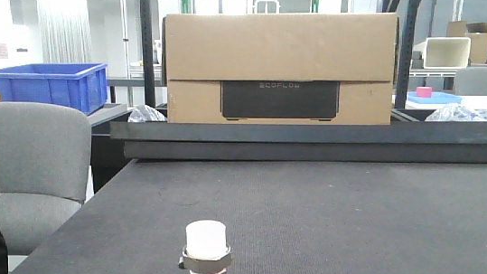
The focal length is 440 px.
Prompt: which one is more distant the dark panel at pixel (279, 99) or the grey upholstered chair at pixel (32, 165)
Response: The grey upholstered chair is farther.

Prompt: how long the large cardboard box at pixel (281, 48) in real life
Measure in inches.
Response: I'd say 17.8 inches.

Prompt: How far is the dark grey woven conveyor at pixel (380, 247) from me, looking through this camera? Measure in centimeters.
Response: 55.0 centimeters or so.

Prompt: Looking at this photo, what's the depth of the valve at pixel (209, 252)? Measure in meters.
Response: I'd say 0.356 meters.

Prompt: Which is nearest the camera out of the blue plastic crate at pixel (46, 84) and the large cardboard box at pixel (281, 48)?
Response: the large cardboard box

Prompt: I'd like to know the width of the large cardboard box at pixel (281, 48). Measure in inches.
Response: Somewhere near 8.1 inches.

